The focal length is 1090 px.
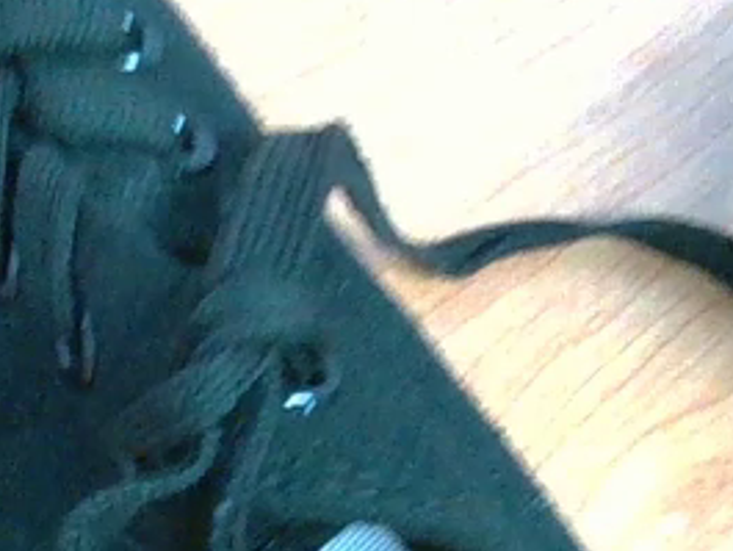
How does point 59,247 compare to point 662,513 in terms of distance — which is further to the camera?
point 662,513

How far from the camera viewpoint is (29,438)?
0.114 metres

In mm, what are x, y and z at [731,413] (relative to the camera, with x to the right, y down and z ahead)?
(68, 27, 219)

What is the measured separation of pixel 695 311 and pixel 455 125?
2.33 inches

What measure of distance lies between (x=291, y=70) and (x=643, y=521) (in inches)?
4.05

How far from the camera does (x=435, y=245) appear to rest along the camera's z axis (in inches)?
8.00

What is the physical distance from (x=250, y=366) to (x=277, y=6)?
0.131 meters

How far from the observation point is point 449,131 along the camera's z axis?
0.716ft

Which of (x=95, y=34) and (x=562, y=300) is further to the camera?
(x=562, y=300)

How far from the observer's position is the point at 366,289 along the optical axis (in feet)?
0.415

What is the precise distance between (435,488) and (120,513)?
33 millimetres

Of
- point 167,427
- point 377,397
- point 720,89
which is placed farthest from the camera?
point 720,89

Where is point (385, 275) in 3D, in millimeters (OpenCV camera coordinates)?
(3, 0, 197)

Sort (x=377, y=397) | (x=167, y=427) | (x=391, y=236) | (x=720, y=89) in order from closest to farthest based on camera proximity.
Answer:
1. (x=167, y=427)
2. (x=377, y=397)
3. (x=391, y=236)
4. (x=720, y=89)

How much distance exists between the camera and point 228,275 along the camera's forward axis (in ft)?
0.328

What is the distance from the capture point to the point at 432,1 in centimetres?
23.1

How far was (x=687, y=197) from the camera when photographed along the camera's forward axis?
23.9cm

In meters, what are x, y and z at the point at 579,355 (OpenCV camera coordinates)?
(0.038, 0.015, 0.208)

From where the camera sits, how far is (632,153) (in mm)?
237

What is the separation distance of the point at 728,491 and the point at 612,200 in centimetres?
6.0

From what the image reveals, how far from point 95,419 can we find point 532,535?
1.87 inches

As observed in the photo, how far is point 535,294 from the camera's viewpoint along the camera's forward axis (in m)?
0.210
